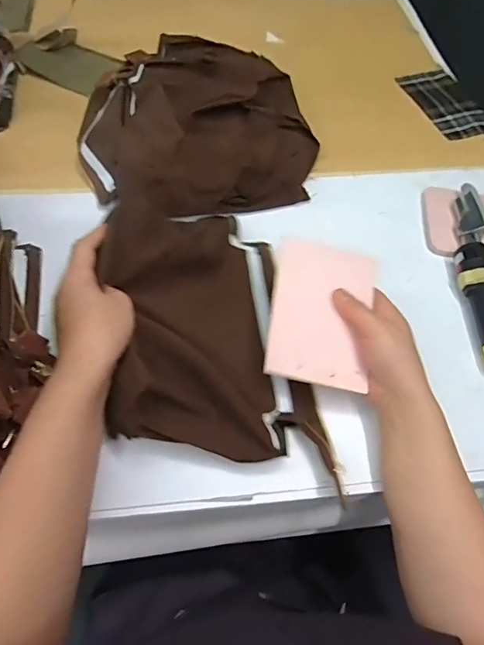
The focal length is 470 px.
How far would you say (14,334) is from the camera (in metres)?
0.480

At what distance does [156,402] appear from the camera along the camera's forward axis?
0.403 metres

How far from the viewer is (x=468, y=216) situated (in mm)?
594

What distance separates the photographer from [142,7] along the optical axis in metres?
0.942

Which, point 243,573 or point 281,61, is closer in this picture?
point 243,573

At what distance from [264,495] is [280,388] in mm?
103

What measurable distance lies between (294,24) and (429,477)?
2.846 ft

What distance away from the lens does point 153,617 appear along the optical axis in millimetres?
502

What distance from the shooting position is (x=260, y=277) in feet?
1.812

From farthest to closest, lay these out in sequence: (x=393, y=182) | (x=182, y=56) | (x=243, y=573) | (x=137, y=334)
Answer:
(x=182, y=56), (x=393, y=182), (x=243, y=573), (x=137, y=334)

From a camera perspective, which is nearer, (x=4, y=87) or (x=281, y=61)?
(x=4, y=87)

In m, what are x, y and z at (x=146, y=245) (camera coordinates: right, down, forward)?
(-0.097, -0.078, 0.481)

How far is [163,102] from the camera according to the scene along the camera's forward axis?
24.63 inches

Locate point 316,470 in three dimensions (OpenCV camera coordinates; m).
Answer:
(0.071, 0.141, 0.447)

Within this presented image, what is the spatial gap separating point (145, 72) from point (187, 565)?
672 mm

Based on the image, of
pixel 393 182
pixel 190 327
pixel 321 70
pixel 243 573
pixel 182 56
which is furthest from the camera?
pixel 321 70

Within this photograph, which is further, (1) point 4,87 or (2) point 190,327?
(1) point 4,87

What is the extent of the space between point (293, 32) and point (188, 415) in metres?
0.806

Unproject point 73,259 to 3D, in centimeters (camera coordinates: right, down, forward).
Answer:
(-15.2, -5.6, 42.7)

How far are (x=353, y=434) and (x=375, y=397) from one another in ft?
0.169

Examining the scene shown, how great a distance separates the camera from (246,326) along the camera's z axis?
1.684 feet

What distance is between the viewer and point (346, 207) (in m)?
0.640

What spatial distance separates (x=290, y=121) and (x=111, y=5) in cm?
54.5
